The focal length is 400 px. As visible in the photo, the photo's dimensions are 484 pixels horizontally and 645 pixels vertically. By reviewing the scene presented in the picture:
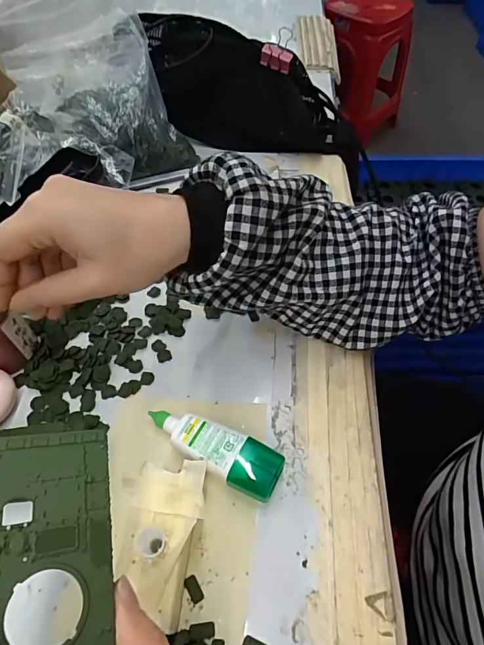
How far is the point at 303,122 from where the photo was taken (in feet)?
1.530

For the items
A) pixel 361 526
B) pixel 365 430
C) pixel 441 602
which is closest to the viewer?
pixel 361 526

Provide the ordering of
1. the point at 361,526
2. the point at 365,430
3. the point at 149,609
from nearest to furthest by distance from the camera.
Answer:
1. the point at 149,609
2. the point at 361,526
3. the point at 365,430

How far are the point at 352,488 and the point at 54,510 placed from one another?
0.189 meters

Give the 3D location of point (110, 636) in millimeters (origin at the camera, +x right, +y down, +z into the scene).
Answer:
(-49, 118, 152)

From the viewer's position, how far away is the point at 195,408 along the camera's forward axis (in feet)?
1.004

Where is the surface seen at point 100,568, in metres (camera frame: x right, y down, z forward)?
(-0.056, 0.097, 0.160)

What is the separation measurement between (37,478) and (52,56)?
436mm

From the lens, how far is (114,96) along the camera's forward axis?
0.414m

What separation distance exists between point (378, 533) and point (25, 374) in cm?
28.1

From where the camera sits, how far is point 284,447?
289mm

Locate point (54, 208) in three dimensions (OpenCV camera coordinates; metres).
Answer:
(-0.097, -0.059, 0.211)

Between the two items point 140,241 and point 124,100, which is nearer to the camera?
point 140,241

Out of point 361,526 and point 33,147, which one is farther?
point 33,147

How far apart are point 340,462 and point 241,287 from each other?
0.142 meters

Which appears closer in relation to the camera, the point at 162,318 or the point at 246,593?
the point at 246,593

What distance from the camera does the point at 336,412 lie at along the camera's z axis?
0.992ft

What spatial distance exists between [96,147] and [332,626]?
0.447 meters

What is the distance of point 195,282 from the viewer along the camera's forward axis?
0.833 ft

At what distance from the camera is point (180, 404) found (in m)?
0.308

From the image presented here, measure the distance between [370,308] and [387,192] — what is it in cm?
73.6

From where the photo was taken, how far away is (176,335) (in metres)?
0.341

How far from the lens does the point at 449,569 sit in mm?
317
